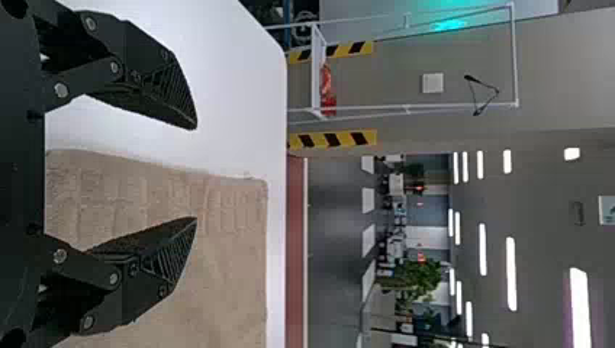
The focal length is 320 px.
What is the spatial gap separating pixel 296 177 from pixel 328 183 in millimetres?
1216

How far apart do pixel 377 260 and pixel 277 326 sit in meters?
9.163

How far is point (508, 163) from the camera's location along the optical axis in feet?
18.746

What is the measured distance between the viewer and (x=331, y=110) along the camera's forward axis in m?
2.039

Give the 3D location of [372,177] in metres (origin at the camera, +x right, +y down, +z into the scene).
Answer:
(1.710, 0.133, 8.370)

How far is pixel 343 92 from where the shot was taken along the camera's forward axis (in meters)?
2.185

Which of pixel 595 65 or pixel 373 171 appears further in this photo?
pixel 373 171

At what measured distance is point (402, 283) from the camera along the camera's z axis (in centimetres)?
845.6

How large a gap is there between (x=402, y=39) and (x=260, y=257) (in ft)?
6.599

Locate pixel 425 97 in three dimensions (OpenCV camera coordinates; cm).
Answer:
(75.4, -47.9, 200.3)

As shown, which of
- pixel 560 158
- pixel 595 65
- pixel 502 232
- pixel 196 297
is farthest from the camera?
pixel 502 232

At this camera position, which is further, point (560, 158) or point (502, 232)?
point (502, 232)

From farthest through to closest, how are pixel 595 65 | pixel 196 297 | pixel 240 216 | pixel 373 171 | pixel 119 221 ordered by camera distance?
pixel 373 171, pixel 595 65, pixel 240 216, pixel 196 297, pixel 119 221

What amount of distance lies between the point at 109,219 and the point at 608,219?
3.306m

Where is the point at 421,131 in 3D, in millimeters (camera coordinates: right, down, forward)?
(725, -264, 2001)

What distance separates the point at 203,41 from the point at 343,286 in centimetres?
487.1

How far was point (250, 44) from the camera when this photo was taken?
48.3cm

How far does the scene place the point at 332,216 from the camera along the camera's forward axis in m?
4.340

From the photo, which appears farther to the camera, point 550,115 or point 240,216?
point 550,115

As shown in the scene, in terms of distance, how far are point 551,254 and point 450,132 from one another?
10.690ft

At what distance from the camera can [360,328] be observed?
240.01 inches

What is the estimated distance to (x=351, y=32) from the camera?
6.990 feet

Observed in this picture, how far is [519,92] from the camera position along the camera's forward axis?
1.823 metres
